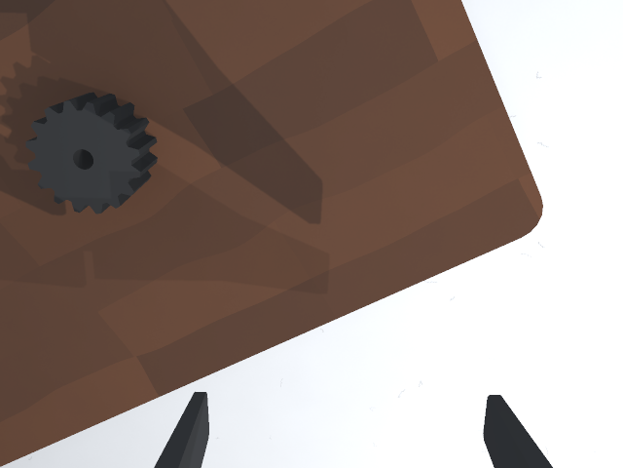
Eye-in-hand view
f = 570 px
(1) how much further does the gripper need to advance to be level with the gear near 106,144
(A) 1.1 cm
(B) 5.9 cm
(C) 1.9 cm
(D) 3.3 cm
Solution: B
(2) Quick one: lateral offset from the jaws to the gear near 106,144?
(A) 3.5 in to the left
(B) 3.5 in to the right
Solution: A
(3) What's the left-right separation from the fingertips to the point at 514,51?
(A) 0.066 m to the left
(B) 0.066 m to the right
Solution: B
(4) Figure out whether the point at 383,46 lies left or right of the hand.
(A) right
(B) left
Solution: A
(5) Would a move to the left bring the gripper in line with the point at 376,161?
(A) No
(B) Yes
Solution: A
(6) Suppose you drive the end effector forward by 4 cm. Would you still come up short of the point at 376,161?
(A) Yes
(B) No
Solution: A
